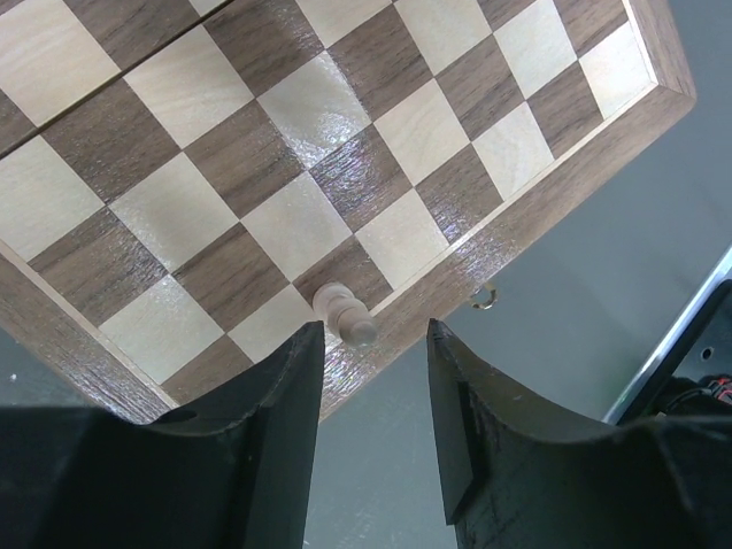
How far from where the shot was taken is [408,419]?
9.05 inches

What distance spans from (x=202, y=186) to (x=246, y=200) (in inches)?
0.60

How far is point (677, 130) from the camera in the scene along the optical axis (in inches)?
9.51

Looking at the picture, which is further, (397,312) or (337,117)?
(397,312)

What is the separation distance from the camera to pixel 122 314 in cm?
15.7

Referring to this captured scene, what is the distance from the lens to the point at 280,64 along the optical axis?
0.508 ft

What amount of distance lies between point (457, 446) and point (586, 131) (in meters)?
0.17

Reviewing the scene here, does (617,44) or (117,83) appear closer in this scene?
(117,83)

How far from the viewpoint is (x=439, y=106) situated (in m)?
0.17

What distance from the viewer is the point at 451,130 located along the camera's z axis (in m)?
0.18

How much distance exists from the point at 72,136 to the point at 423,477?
22.0cm

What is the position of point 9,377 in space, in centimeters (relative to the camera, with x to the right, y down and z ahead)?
(-13.8, 4.0, 17.3)

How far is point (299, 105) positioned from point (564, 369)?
20.2 centimetres

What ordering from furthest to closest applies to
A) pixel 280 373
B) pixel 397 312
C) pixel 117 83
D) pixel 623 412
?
pixel 623 412
pixel 397 312
pixel 117 83
pixel 280 373

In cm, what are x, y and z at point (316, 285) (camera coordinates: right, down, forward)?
(-1.9, 0.4, 17.5)

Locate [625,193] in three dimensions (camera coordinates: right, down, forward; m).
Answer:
(0.141, -0.044, 0.240)

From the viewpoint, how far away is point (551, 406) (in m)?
0.08

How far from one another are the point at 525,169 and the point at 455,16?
67 mm

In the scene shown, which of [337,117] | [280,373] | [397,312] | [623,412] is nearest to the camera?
[280,373]

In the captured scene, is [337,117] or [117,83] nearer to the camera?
[117,83]

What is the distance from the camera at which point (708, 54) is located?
0.24m

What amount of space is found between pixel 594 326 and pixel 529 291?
0.174 feet

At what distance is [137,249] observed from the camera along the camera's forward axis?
154mm
